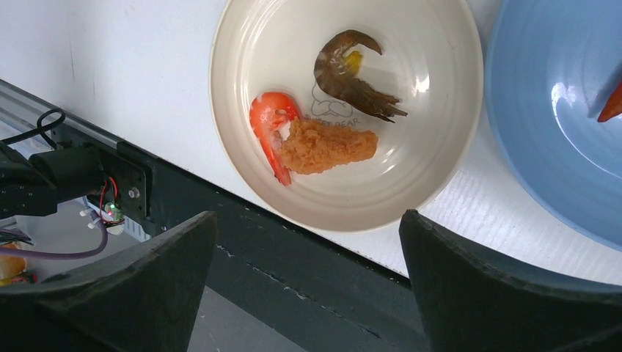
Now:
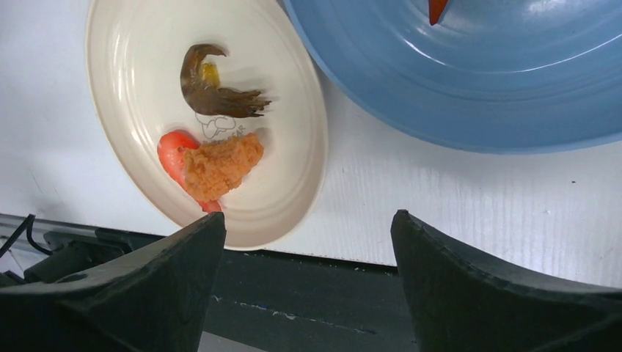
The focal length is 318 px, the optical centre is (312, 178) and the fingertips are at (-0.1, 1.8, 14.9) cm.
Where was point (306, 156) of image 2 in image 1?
[416, 175]
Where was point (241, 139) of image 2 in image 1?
[364, 134]
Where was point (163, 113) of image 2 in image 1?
[276, 71]
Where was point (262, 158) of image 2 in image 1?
[371, 157]
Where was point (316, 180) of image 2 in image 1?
[417, 198]
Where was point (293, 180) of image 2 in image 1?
[382, 185]
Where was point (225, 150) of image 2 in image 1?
[338, 136]
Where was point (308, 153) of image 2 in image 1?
[419, 173]
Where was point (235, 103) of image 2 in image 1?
[372, 101]
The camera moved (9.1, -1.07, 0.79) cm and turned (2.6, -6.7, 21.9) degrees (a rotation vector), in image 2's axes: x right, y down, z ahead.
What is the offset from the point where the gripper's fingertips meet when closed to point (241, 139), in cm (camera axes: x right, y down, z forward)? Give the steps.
Same point in image 1: (364, 134)
Lens distortion: small
Without the rotation = (364, 134) rotated by (-2.6, 6.7, -21.9) degrees = (384, 124)
Parallax in x = 384 - 241 = 143 px
Pixels from centre = 384 - 312 = 72 px
Depth = (focal length * move right - pixels from centre * move ahead) / parallax = (318 * 9.1 - 72 * 0.79) / 143 = (2893.8 - 56.88) / 143 = 2836.92 / 143 = 19.8 cm
Right of the camera = (x - centre x) * depth / focal length = (241 - 312) * 19.8 / 318 = -4.4 cm
Down from the camera = (y - centre y) * depth / focal length = (139 - 178) * 19.8 / 318 = -2.4 cm
Offset = (right, down, depth) - fingertips = (-4.4, -2.4, 19.8) - (-0.1, 1.8, 14.9) = (-4.3, -4.2, 4.9) cm
Between the fingers? no
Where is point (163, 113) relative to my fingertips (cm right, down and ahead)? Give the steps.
Same point in image 1: (276, 71)
Lens distortion: small
Without the rotation = (276, 71) rotated by (-2.6, 6.7, -21.9) degrees = (279, 101)
Parallax in x = 279 - 163 = 116 px
Pixels from centre = 279 - 312 = -33 px
Depth = (focal length * move right - pixels from centre * move ahead) / parallax = (318 * 9.1 - (-33) * 0.79) / 116 = (2893.8 - (-26.07)) / 116 = 2919.87 / 116 = 25.2 cm
Right of the camera = (x - centre x) * depth / focal length = (163 - 312) * 25.2 / 318 = -11.8 cm
Down from the camera = (y - centre y) * depth / focal length = (113 - 178) * 25.2 / 318 = -5.2 cm
Offset = (right, down, depth) - fingertips = (-11.8, -5.2, 25.2) - (-0.1, 1.8, 14.9) = (-11.7, -7.0, 10.3) cm
Between the fingers? no
